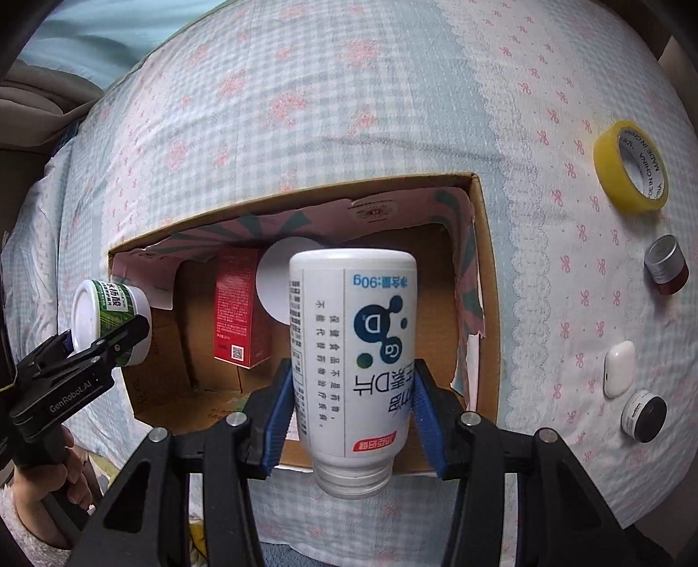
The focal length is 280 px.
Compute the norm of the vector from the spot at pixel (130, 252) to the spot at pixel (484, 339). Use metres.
0.293
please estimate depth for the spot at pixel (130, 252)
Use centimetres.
19.8
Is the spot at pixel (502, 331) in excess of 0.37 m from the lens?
no
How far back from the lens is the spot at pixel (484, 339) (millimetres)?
126
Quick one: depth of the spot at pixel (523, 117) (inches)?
7.3
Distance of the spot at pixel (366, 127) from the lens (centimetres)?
22.1
